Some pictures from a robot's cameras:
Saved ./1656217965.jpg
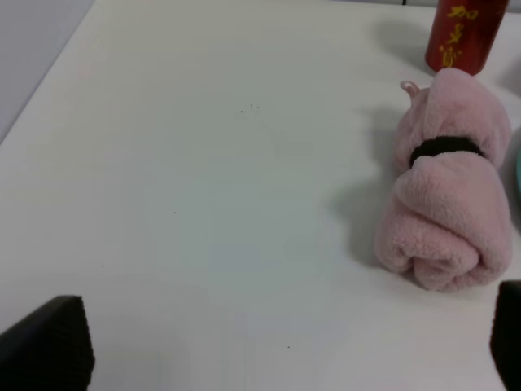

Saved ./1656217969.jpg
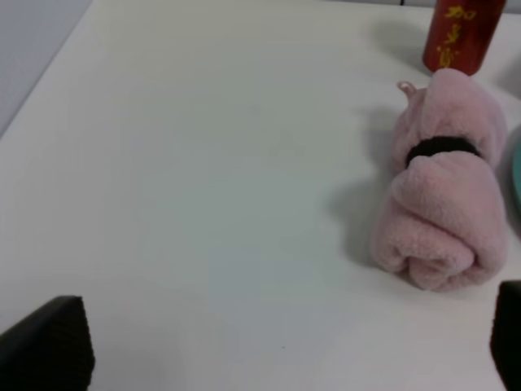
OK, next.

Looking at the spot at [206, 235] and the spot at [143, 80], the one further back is the spot at [143, 80].
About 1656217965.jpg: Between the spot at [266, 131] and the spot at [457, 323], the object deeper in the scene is the spot at [266, 131].
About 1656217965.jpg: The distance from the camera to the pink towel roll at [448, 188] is 330 mm.
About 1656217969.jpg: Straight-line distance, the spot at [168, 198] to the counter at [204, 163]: 52 mm.
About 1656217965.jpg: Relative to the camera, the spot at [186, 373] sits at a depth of 350 mm.
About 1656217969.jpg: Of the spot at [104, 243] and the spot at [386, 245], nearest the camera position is the spot at [386, 245].
